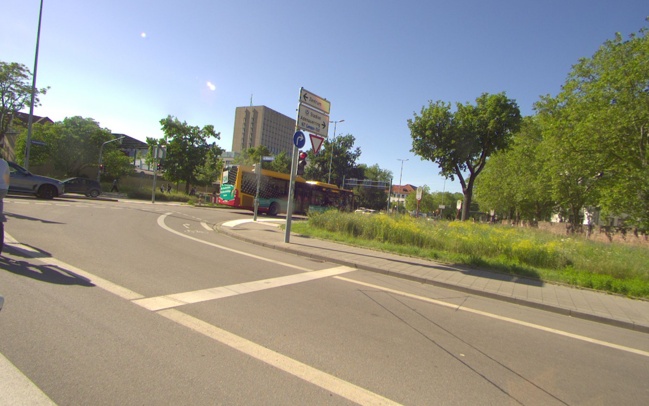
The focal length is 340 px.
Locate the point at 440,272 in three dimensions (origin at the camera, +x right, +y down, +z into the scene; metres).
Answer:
(3.29, 1.90, 9.72)

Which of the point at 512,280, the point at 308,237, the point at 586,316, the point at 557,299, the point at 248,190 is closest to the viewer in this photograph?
the point at 586,316

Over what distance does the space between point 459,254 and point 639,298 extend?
4.77 metres

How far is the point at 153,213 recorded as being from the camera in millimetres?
17277

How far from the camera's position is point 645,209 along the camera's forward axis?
1192 inches

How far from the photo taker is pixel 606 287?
359 inches

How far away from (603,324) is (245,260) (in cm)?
782

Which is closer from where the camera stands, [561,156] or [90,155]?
[561,156]

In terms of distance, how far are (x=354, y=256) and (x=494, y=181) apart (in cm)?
4966

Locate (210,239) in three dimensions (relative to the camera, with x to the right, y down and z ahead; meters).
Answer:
(-3.89, 1.21, 11.70)

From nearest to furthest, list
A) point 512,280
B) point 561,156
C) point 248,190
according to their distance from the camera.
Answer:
point 512,280
point 248,190
point 561,156

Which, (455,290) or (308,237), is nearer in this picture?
(455,290)

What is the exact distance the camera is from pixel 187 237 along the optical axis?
453 inches

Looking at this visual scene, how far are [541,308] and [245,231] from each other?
10.8 metres

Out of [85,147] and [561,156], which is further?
[85,147]

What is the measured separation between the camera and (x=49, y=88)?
56.2 meters

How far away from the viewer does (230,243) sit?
37.2ft

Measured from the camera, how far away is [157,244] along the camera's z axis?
9.48 metres

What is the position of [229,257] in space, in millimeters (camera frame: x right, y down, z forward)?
(-2420, 1346, 8748)

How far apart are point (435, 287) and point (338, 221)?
7.48 meters

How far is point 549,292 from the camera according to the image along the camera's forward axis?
849cm

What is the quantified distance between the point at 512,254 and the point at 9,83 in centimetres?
7352

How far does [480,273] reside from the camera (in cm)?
1016
